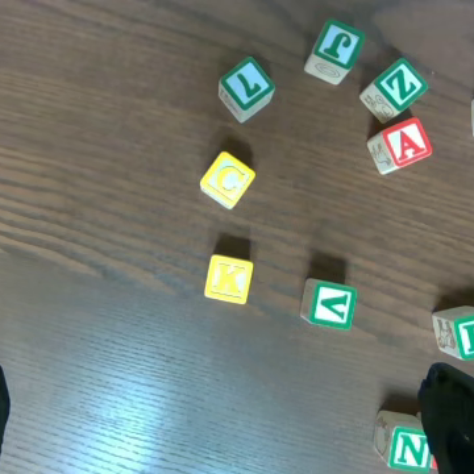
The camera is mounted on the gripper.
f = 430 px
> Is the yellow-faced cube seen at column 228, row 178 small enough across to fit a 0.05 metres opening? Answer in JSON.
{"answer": true}
